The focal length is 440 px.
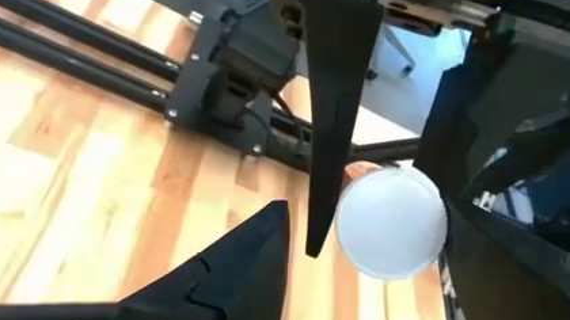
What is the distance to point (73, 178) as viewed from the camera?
1.439 feet

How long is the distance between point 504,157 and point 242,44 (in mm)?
361

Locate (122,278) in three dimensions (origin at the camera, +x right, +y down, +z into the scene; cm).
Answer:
(-14.3, 10.5, 40.9)

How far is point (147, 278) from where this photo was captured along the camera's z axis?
0.419 m

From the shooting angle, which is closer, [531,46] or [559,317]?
[559,317]

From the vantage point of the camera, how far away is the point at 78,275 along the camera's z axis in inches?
15.46

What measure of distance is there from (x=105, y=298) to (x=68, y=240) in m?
0.061

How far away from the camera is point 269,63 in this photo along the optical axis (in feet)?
1.490

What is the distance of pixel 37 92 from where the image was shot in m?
0.469

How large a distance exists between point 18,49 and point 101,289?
27.2 cm

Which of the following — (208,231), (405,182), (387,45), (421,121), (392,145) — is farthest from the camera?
(387,45)

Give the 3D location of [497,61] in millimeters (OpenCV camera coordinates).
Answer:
(58, -27, 115)

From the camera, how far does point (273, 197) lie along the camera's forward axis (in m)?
0.541

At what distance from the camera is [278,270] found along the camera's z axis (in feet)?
0.300

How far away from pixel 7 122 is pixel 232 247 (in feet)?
1.442

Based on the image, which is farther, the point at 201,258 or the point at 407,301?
the point at 407,301

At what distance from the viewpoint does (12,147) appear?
0.427 metres

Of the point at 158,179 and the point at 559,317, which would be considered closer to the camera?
the point at 559,317

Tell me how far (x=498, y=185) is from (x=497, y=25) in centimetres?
51.7

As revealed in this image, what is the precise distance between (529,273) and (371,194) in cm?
4.6

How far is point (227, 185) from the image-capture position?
0.519m

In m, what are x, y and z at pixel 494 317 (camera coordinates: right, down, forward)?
(0.038, 0.029, 0.078)

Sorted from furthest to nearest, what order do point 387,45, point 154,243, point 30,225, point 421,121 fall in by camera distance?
point 387,45, point 421,121, point 154,243, point 30,225
